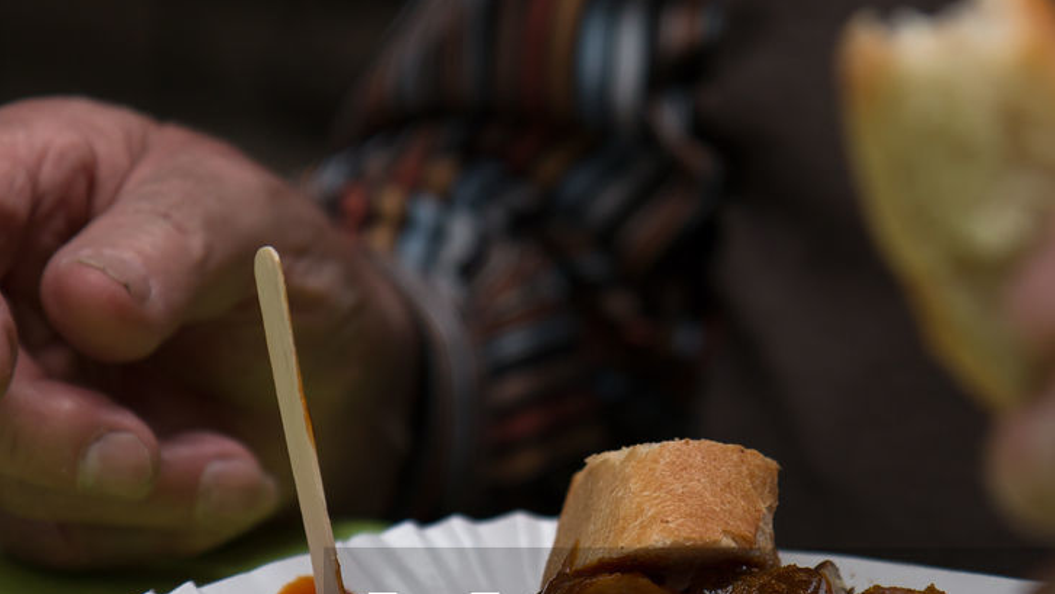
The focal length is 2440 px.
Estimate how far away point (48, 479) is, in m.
0.519
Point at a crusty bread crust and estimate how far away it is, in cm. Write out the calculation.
Pixel: (668, 507)
Edges: (557, 525), (775, 493)
Apparent size = √((775 − 557)² + (525 − 493)²) = 220 px
Real size ≈ 4.2 cm
Depth = focal length × real size / apparent size = 2440 × 4.2 / 220 = 46.6 cm
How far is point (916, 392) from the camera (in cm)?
65.4
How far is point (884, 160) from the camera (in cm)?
31.2
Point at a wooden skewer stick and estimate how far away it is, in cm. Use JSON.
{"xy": [296, 427], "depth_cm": 44.5}
